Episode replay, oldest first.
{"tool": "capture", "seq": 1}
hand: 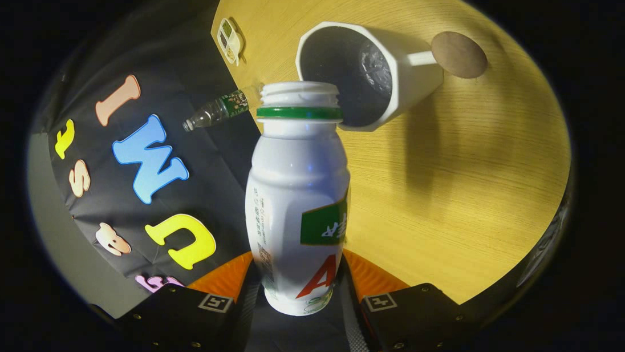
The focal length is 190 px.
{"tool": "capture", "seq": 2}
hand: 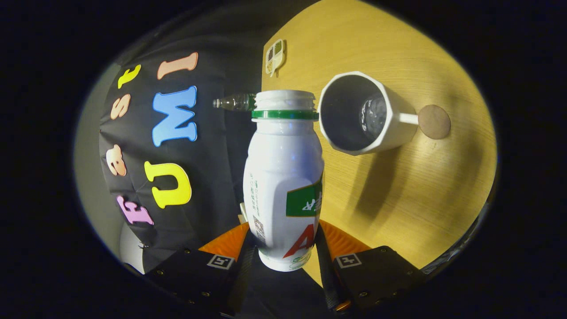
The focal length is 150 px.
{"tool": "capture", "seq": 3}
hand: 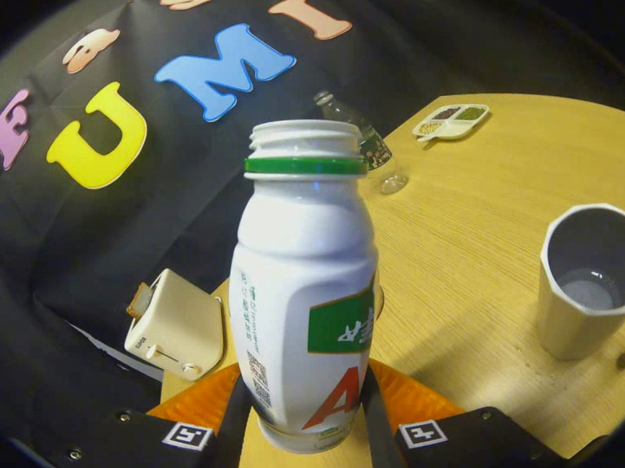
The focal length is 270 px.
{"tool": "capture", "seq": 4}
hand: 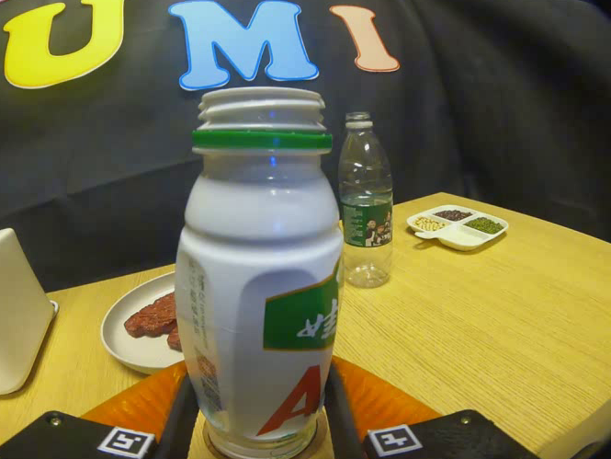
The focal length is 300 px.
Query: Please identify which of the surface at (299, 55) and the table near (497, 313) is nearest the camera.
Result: the table near (497, 313)
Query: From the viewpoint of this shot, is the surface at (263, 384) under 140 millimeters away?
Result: yes
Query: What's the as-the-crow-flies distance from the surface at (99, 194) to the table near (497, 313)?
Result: 628 millimeters
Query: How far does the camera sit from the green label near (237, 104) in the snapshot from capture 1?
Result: 387 millimeters
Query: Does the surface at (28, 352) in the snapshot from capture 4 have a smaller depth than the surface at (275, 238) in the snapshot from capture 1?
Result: no
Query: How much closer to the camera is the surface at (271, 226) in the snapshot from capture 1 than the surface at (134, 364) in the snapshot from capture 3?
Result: 595 millimeters
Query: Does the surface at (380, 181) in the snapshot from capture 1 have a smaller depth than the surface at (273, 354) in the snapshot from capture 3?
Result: no
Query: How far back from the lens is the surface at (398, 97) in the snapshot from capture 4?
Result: 770 millimeters
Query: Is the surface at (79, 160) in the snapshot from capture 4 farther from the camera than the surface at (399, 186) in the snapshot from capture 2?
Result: yes
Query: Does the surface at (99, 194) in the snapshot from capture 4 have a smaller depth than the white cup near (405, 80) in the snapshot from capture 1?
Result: no
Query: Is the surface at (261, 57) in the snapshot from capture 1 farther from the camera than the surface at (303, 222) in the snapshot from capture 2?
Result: yes
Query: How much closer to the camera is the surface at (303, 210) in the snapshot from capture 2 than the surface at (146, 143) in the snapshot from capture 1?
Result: 456 millimeters
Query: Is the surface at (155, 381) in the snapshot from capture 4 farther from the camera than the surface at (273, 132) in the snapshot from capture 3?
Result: yes
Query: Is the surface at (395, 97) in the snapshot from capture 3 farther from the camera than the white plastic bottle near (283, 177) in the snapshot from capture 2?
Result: yes
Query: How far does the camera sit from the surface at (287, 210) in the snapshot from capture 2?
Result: 83 millimeters
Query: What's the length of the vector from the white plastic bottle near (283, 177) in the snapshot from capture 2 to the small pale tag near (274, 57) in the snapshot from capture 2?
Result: 543 millimeters
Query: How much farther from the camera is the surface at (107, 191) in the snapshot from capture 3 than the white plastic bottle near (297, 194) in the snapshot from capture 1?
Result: 477 millimeters
